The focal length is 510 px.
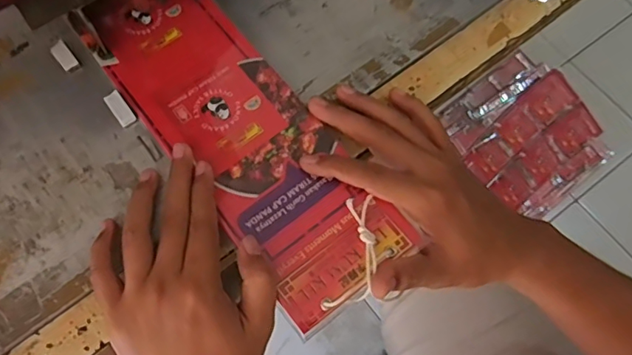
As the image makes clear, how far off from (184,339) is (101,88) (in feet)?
0.66

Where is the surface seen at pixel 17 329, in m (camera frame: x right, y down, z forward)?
(-0.195, 0.099, 0.319)

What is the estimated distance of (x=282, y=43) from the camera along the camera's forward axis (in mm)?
405

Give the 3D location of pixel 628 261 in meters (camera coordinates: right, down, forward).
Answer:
(0.788, 0.213, 1.337)

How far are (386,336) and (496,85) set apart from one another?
107.7 centimetres

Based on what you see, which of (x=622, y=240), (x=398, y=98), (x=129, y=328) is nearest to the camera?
(x=129, y=328)

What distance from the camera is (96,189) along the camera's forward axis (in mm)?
355

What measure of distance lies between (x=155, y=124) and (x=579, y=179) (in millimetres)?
1306

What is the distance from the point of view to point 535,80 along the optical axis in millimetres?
1364

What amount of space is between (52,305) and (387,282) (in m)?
0.22

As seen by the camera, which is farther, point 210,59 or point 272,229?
point 210,59

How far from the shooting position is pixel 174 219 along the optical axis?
33.2 centimetres

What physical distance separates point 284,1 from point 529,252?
0.27 metres

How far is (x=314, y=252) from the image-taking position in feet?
1.14

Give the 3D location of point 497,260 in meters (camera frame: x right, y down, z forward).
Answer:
(0.127, 0.059, 0.365)

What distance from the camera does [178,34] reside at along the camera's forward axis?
1.309ft

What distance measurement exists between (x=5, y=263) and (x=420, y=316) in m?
0.39

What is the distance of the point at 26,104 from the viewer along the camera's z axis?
1.232 ft

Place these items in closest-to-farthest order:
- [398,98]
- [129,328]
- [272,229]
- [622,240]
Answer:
1. [129,328]
2. [272,229]
3. [398,98]
4. [622,240]

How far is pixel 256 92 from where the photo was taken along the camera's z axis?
0.39 meters

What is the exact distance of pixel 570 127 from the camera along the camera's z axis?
4.501 ft

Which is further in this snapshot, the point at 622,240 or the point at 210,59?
the point at 622,240

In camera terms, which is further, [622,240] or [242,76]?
[622,240]
